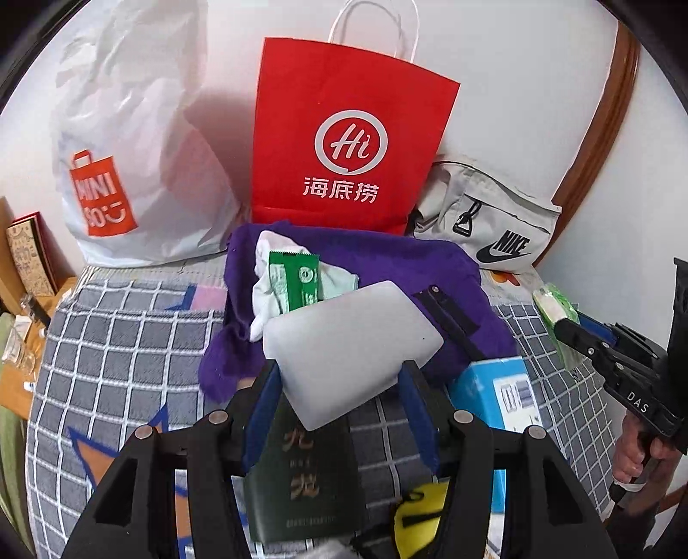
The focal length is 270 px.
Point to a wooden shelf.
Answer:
(13, 391)

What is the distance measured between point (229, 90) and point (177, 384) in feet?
1.245

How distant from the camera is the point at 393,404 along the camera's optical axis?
247mm

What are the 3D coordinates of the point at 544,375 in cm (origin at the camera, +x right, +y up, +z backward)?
(32.2, -12.0, -31.1)

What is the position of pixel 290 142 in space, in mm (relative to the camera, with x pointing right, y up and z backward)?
(-56, 177, -258)

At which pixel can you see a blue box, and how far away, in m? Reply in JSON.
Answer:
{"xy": [499, 391], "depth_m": 0.214}

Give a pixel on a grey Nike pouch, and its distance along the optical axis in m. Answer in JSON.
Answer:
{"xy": [486, 215], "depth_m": 0.361}

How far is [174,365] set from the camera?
21.8cm

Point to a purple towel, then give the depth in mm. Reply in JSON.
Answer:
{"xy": [387, 266], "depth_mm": 369}

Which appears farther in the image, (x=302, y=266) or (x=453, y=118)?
(x=453, y=118)

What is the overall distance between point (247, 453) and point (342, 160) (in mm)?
304

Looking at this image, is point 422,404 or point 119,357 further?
point 119,357

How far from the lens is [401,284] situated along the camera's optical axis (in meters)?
0.357

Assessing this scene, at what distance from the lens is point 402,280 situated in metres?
0.361

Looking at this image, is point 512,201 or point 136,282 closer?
point 136,282

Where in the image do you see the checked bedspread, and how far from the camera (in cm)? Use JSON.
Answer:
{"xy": [120, 344], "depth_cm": 21.0}

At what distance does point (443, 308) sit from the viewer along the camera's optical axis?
346mm

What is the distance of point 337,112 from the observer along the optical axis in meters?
0.235

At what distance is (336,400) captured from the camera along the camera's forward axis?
0.102 meters

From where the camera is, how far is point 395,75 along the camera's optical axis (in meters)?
0.205

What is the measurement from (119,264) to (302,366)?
318 millimetres

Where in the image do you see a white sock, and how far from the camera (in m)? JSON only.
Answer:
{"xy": [268, 296], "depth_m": 0.249}

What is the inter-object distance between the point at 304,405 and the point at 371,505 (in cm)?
16.4
